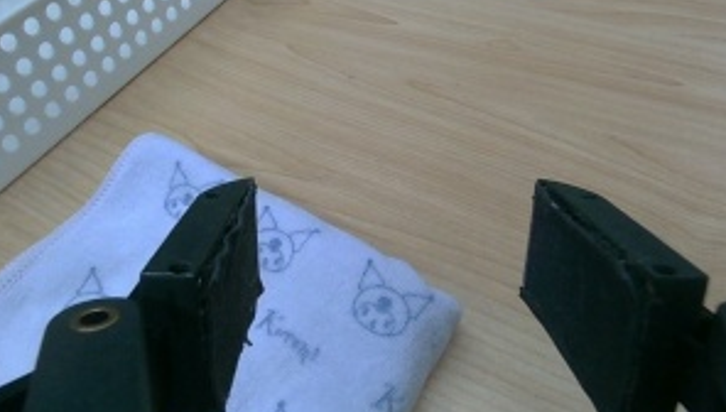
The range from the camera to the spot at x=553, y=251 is 9.1 cm.
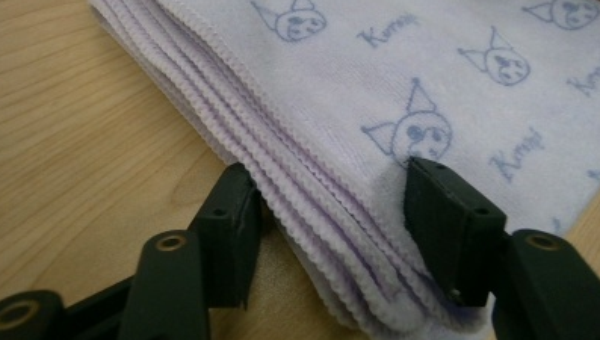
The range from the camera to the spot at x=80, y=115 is 11.6 cm.
